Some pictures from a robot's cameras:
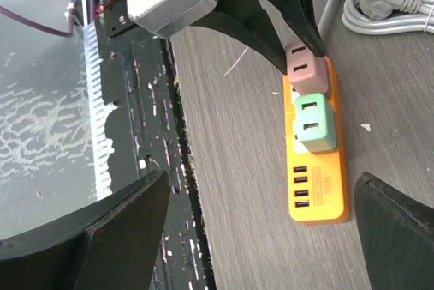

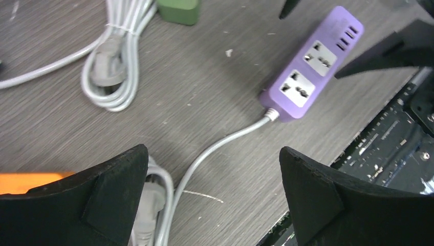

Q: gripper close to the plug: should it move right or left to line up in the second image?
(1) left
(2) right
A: 2
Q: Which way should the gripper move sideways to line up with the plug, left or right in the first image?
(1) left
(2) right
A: 2
